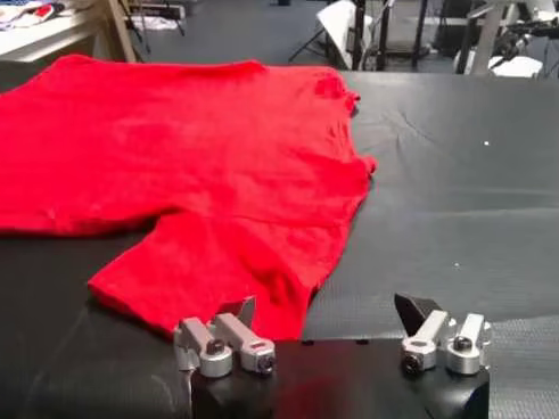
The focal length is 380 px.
Measured from the camera, pixel column 191, row 57 is 3506 mm away.
Measured from the camera, pixel column 59, row 236 is 336 mm away.
Measured from the camera, pixel column 13, row 117 is 520 mm away.
Measured from the camera, pixel column 524, row 183 is 367 mm away.
Measured from the camera, pixel column 203, row 159 is 420 mm away.
Measured from the camera, pixel column 255, row 157 is 419 mm away.
Pixel column 384, row 121 has a depth from the camera of 488 mm.
